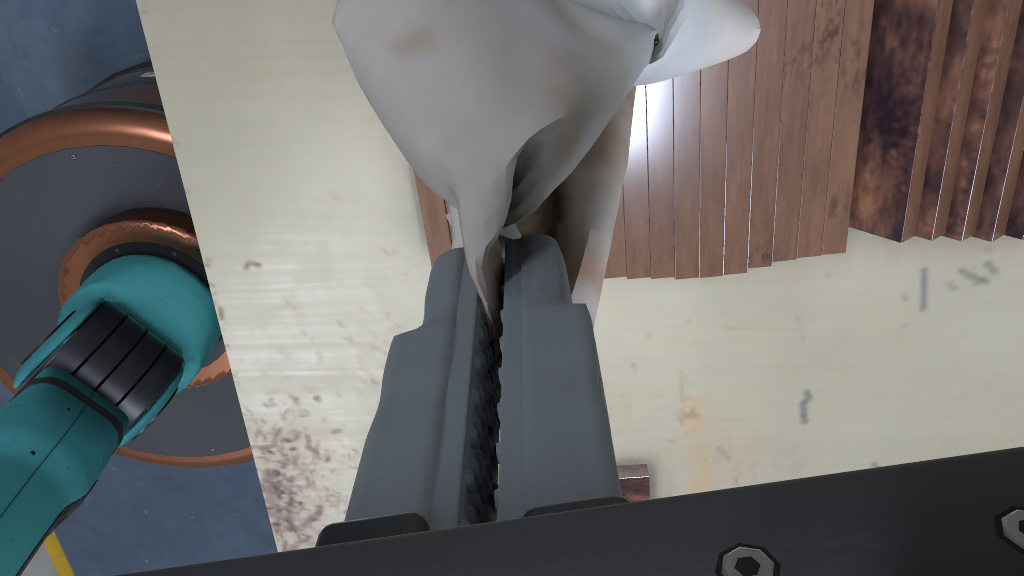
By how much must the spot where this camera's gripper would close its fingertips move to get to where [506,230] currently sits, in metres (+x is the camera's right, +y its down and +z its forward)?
(0.001, -0.011, -0.002)

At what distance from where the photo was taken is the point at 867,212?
48.3cm

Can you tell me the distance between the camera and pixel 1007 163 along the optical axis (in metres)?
0.446

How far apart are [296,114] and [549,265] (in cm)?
40.6

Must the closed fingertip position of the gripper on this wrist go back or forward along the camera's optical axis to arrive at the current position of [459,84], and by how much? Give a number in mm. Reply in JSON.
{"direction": "back", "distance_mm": 33}

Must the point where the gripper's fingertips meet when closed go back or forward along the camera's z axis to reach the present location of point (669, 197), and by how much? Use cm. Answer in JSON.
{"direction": "forward", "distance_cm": 30.3}

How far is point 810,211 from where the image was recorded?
1.506 ft

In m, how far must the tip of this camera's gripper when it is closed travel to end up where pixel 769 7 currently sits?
0.324

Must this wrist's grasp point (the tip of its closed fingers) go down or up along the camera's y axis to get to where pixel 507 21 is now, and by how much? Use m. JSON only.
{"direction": "up", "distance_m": 0.047}

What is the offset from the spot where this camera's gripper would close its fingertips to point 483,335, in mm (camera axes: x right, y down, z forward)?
(-3, 9, -29)

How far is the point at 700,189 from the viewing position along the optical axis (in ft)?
1.486

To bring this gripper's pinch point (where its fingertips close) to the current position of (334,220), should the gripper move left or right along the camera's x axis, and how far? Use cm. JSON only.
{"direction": "left", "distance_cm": 12.5}

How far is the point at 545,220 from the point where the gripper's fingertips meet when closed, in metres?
0.099

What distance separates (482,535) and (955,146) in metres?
0.477

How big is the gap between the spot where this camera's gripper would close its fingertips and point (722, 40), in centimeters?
9.0

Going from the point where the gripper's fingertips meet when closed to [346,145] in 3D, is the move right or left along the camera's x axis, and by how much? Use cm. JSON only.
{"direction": "left", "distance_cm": 11.1}

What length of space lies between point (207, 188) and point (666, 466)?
1.410 ft

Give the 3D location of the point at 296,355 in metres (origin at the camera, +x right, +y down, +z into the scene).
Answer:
(-0.171, 0.054, 0.588)

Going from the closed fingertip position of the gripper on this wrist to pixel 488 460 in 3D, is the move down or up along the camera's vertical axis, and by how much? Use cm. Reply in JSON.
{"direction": "down", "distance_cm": 2.7}

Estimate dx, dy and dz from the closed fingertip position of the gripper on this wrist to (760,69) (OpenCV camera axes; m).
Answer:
(0.142, -0.122, 0.265)
